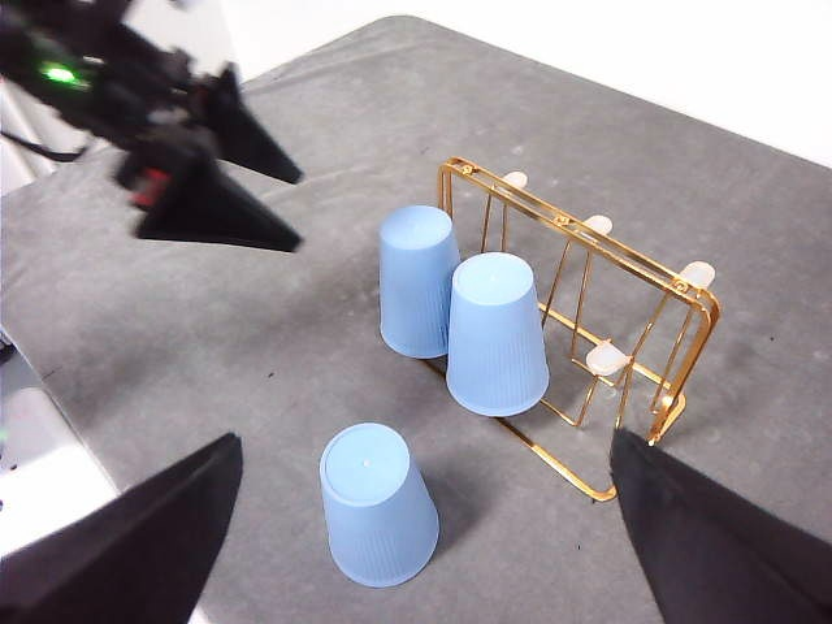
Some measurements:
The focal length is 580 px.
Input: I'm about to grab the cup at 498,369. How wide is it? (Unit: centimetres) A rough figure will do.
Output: 7
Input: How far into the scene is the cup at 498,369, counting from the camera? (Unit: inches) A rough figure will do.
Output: 17
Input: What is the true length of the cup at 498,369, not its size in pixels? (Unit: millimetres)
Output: 123
